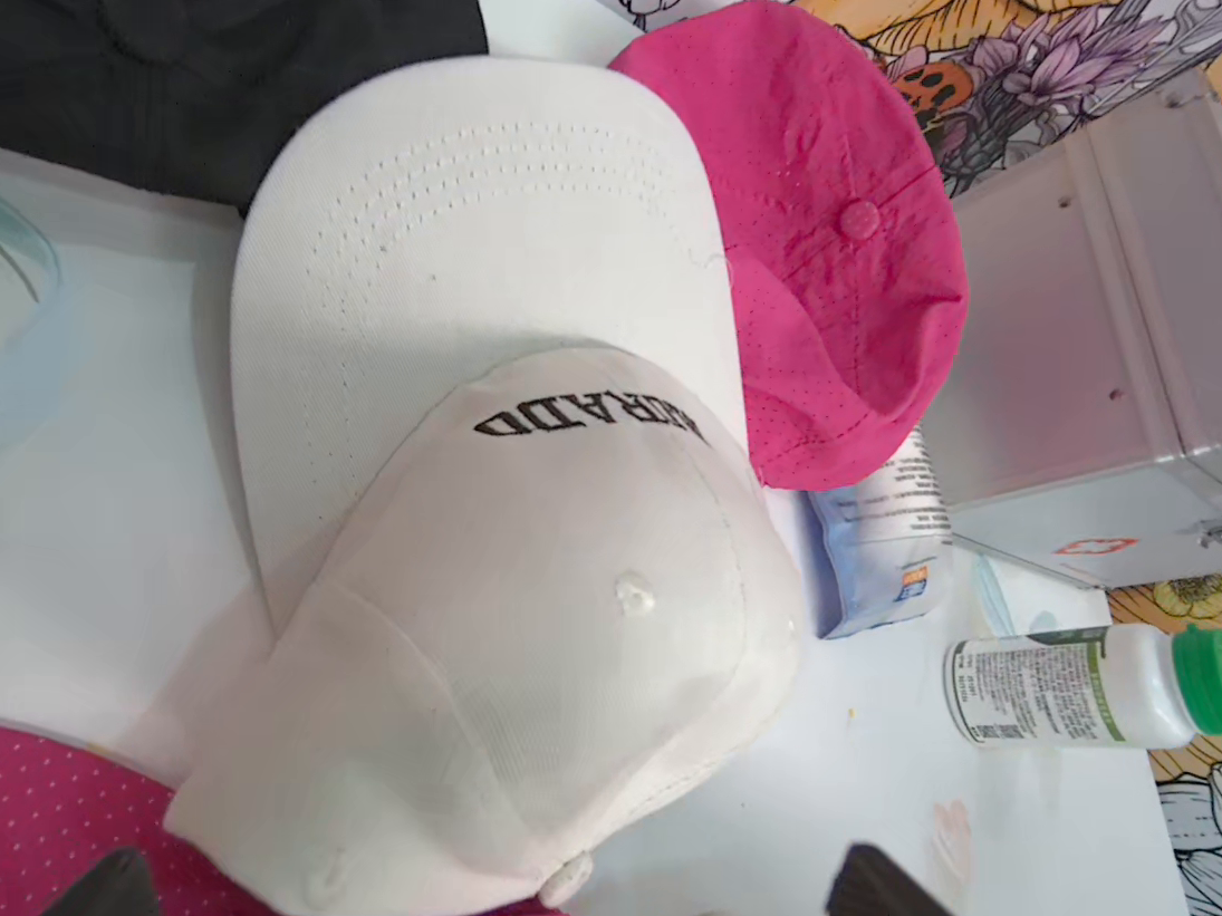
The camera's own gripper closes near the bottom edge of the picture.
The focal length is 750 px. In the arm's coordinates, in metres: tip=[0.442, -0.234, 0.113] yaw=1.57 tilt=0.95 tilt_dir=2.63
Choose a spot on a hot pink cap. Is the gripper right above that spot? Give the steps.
Hot pink cap: pixel (818, 161)
Spot straight below the gripper: (366, 852)
Gap right in the picture ≈ 0.208 m
Gap up in the picture ≈ 0.237 m
Picture right, in the arm's axes = (cos(yaw), sin(yaw)) = (cos(1.57), sin(1.57)) = (0.001, 1.000)
Picture up, in the arm's axes = (-sin(yaw), cos(yaw)) = (-1.000, 0.001)
Move = gap right × picture right + gap up × picture up = 0.208 × (0.001, 1.000) + 0.237 × (-1.000, 0.001) = (-0.237, 0.208) m
Goal = tip + move = (0.442, -0.234) + (-0.237, 0.208) = (0.205, -0.026) m
Distance to move = √((-0.237)² + 0.208²) = 0.315 m
Lined up (within 0.02 m)? 0.315 ≥ 0.02, so no
